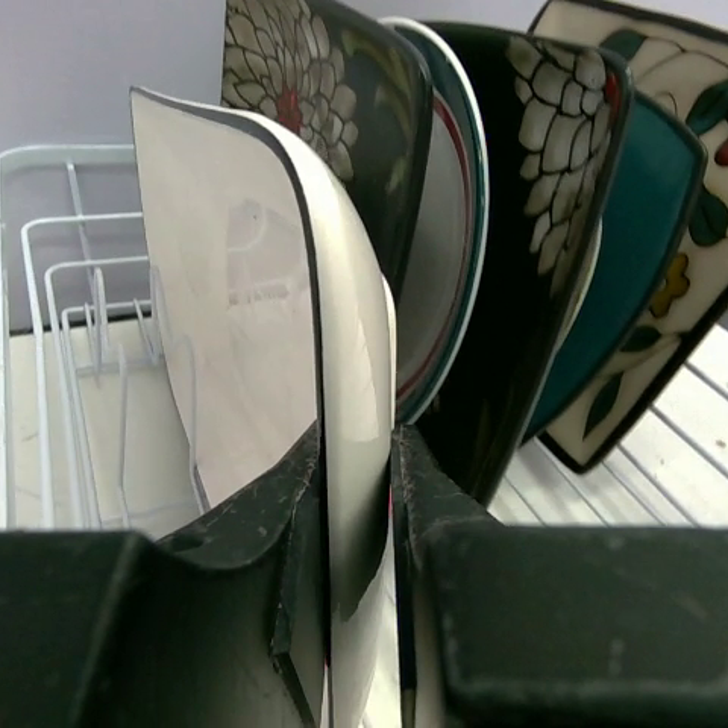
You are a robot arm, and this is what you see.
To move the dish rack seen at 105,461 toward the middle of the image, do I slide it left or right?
Right
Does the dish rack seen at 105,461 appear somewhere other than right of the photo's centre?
Yes
